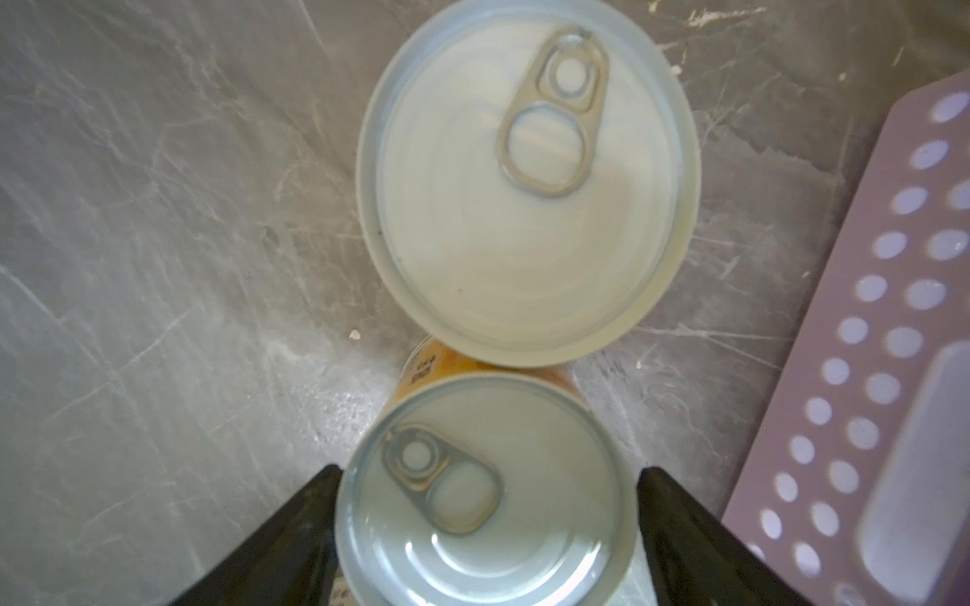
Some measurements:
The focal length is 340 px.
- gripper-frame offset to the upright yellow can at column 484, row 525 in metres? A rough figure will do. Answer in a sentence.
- Using the gripper's own axes, the move from the fingertips to the upright yellow can at column 484, row 525 is 0.00 m to the left, 0.00 m down and 0.01 m back.
